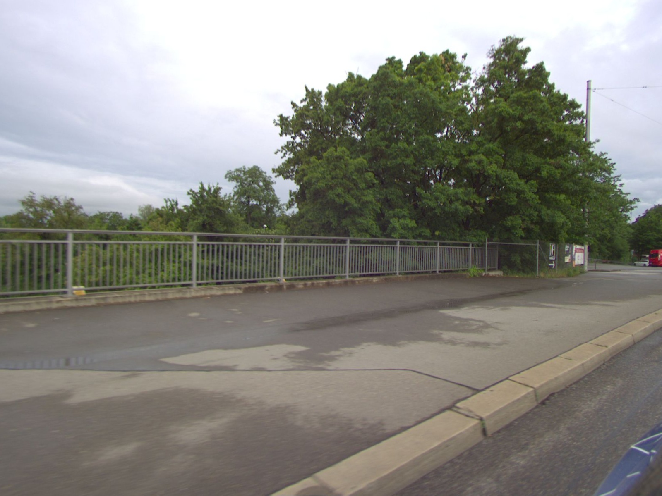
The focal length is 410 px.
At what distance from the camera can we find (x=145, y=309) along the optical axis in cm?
711

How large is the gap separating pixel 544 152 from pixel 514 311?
14.4 metres

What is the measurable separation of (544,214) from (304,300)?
41.1 ft

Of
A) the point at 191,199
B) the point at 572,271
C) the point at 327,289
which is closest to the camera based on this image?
the point at 327,289

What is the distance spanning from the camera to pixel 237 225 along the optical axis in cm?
4531

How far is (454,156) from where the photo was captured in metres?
17.3

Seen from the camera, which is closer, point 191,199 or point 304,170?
point 304,170

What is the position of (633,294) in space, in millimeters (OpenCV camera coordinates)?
(8066, 1187, 11328)

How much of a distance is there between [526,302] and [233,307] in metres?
6.47

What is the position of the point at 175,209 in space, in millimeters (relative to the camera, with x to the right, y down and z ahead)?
(-13992, -3342, 36266)

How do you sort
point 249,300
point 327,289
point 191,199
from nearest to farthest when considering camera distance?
point 249,300 → point 327,289 → point 191,199

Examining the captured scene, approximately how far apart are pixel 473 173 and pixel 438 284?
909 cm

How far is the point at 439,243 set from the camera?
18.2 metres

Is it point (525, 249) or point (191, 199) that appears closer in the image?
point (525, 249)

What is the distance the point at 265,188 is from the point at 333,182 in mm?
58522

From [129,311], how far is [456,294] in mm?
7591

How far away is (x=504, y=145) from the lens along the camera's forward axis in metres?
18.3

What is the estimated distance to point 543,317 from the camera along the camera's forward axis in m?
7.43

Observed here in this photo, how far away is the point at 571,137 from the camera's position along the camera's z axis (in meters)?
17.1

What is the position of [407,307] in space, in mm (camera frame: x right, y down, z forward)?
(1514, 1141, 8269)

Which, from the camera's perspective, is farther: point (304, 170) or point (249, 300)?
point (304, 170)

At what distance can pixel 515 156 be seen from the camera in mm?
17222

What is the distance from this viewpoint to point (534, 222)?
679 inches
